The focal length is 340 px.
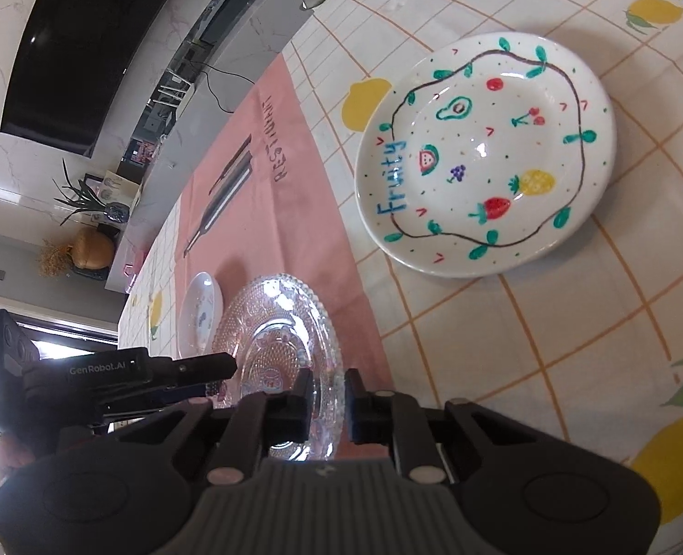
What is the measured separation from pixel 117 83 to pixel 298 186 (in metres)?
1.758

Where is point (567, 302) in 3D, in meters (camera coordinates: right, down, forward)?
(0.091, 0.009, 0.117)

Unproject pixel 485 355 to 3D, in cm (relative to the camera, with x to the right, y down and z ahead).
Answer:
(6.2, 3.3, 13.7)

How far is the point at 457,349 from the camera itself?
0.485 feet

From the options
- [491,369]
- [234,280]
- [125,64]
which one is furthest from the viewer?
[125,64]

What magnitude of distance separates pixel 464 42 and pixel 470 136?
7.2 centimetres

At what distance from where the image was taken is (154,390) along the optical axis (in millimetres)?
176

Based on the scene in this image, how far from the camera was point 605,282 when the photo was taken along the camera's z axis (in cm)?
10.6

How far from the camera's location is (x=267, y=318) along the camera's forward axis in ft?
0.637

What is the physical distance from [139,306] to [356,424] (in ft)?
2.144

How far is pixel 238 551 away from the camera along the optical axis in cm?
3.5

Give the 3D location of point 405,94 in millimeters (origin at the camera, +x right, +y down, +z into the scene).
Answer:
(41, -117, 196)

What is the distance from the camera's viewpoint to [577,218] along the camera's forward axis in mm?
110

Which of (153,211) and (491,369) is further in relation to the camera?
(153,211)

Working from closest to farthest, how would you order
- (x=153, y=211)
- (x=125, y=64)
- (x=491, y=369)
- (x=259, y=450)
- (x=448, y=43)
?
(x=259, y=450)
(x=491, y=369)
(x=448, y=43)
(x=125, y=64)
(x=153, y=211)

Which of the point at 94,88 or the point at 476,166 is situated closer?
the point at 476,166

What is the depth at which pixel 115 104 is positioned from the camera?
142.2cm

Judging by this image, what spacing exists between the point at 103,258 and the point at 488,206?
2.618m

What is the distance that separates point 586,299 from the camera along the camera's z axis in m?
0.111

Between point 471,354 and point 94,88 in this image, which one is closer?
point 471,354

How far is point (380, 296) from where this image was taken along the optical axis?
0.186 m

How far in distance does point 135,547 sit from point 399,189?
0.618 feet

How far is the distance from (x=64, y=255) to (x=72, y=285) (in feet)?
1.016
